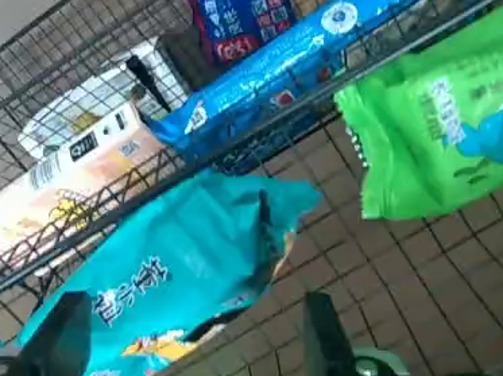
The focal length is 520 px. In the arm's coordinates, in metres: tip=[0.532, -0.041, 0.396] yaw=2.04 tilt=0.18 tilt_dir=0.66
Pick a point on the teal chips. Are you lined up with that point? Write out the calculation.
Teal chips: pixel (178, 264)
Spot straight below the gripper: (199, 309)
Offset right in the picture ≈ -0.006 m
Offset up in the picture ≈ 0.017 m
Picture right, in the arm's axes = (cos(yaw), sin(yaw)) = (cos(2.04), sin(2.04)) = (-0.452, 0.892)
Picture up, in the arm's axes = (-sin(yaw), cos(yaw)) = (-0.892, -0.452)
Move = offset right * picture right + offset up * picture up = -0.006 * (-0.452, 0.892) + 0.017 * (-0.892, -0.452) = (-0.012, -0.013) m
New position = tip + move = (0.532, -0.041) + (-0.012, -0.013) = (0.520, -0.054) m
Distance to move = sqrt((-0.012)^2 + (-0.013)^2) = 0.018 m
Lined up (within 0.02 m)? 0.018 < 0.02, so yes
